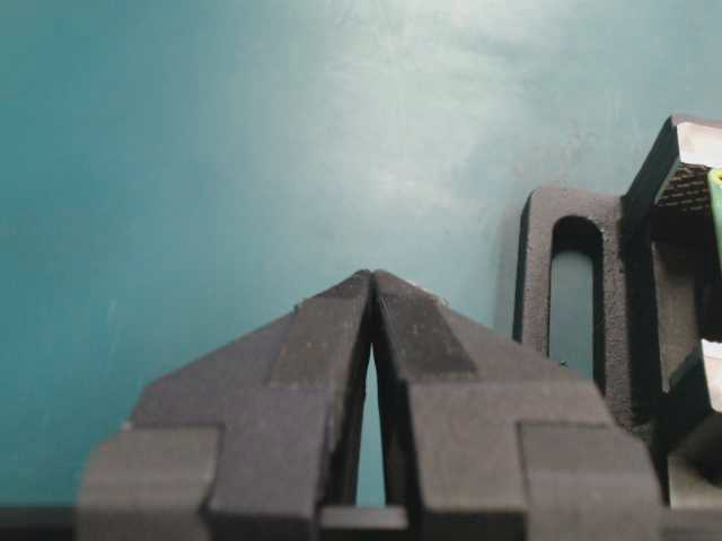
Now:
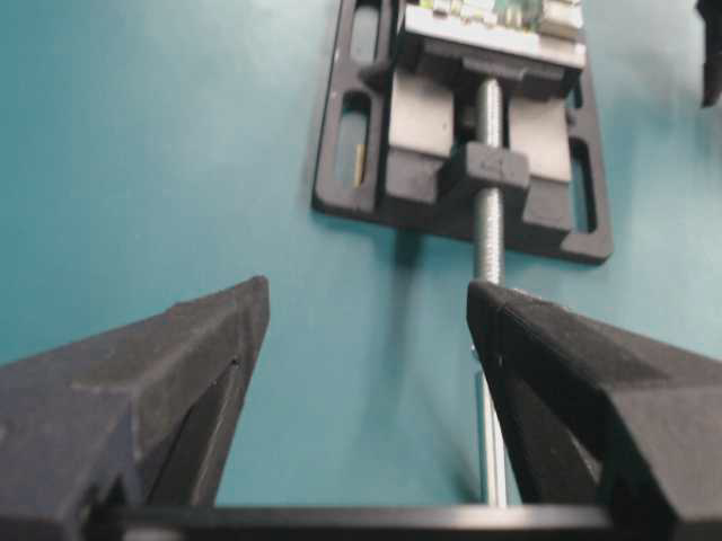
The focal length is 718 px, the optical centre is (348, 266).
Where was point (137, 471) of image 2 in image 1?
on the gripper
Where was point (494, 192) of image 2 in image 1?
out of view
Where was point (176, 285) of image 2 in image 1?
out of view
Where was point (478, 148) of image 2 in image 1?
out of view
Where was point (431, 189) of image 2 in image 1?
out of view
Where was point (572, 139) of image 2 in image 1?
out of view
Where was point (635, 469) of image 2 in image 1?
on the gripper
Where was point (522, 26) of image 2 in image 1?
out of view
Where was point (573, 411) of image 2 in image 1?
on the gripper
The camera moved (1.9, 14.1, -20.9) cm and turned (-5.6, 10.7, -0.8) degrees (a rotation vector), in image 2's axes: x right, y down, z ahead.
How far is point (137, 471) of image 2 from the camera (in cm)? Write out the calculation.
In image 1: it moves with the camera, so can't triangulate
Depth by eye: about 9.6 cm
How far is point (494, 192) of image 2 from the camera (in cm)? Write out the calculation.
In image 1: out of view, so can't triangulate
Depth by eye: about 34.3 cm
